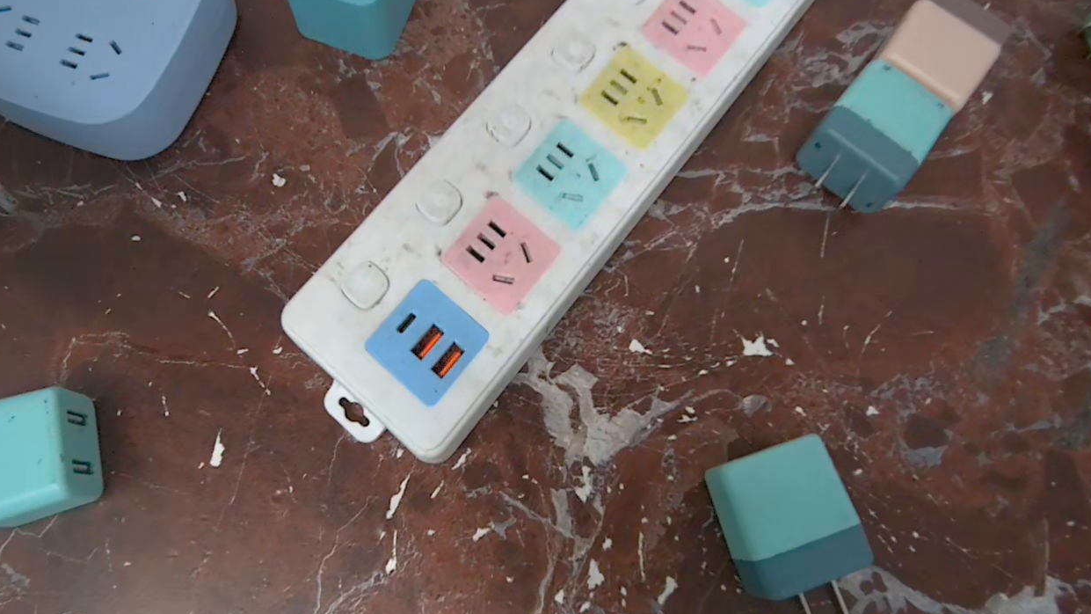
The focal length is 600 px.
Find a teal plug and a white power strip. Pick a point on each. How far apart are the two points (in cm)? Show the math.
Teal plug: at (16, 449), depth ≈ 21.3 cm
White power strip: at (426, 310), depth ≈ 22.2 cm
Offset in the image plane ≈ 15.3 cm
Depth offset = 22.2 - 21.3 = 0.9 cm
Straight-line distance = √(offset in the image plane² + depth offset²) = √(15.3² + 0.9²) = 15.3 cm
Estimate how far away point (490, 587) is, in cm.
22.9
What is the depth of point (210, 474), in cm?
23.7
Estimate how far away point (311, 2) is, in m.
0.261
